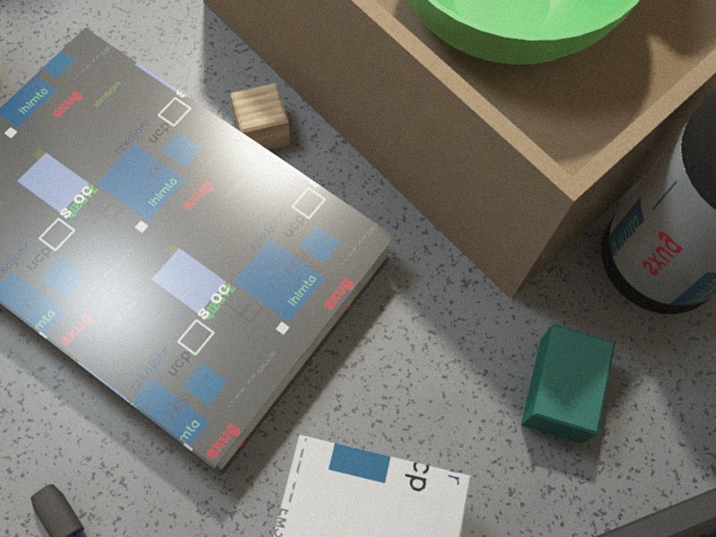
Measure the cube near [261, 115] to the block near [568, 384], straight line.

21.4 cm.

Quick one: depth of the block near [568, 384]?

40.9 cm.

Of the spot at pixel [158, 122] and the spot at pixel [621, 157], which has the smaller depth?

The spot at pixel [621, 157].

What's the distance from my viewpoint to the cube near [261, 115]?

45.8 cm.

